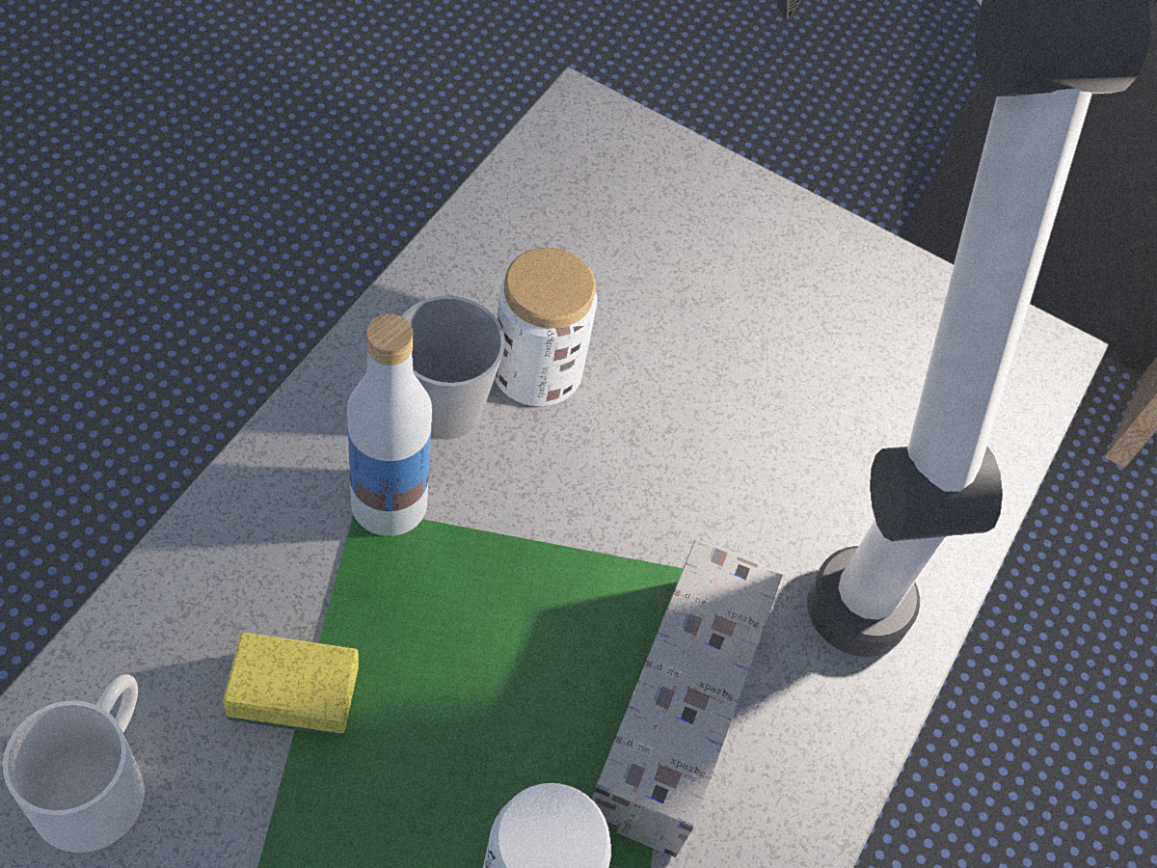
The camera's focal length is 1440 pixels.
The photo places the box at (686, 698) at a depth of 39.7 inches.
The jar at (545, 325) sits 43.9 inches from the camera.
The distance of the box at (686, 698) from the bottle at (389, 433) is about 11.0 inches.
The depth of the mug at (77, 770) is 39.6 inches.
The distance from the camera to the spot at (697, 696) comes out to 39.8 inches.
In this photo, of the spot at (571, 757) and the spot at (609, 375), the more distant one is the spot at (609, 375).
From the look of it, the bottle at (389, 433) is 39.7 inches from the camera.
